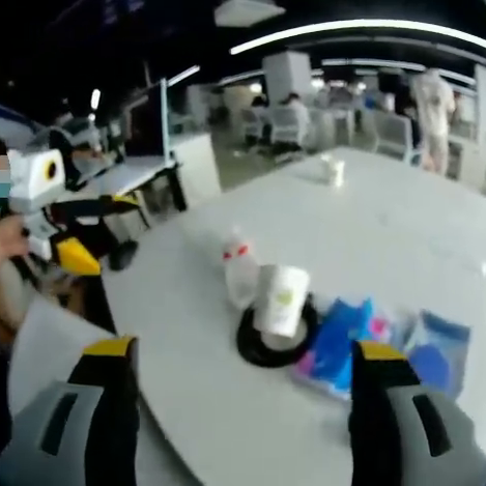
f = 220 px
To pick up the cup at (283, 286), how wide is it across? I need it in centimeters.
about 5.8 centimeters

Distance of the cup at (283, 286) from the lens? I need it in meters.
about 0.254 meters

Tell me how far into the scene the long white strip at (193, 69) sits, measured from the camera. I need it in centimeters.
about 383.3 centimeters

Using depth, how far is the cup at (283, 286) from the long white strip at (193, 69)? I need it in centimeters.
about 556.3 centimeters

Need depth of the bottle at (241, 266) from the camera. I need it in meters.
about 0.336 meters

